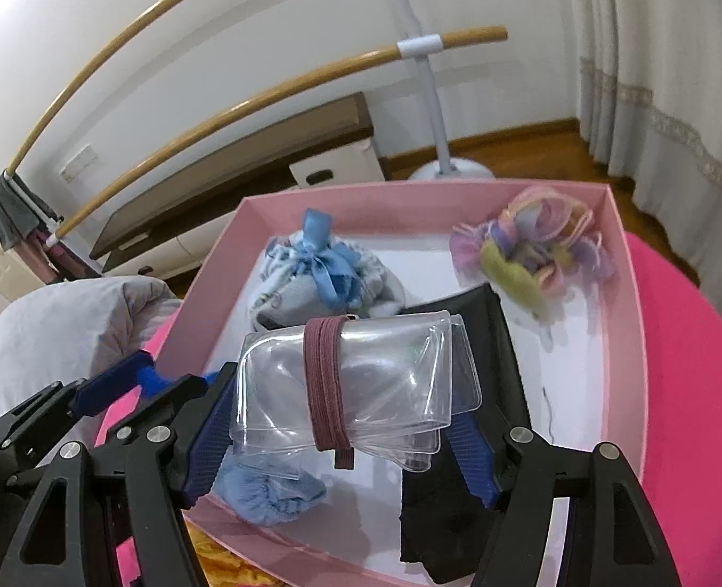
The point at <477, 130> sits 130.8 centimeters from the camera.
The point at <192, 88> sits 107.1 centimeters from the camera.
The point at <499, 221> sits 17.6 centimeters from the camera.
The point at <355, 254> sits 17.9 centimeters from the camera.
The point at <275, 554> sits 12.6 centimeters from the camera.
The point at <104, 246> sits 128.4 centimeters from the camera.
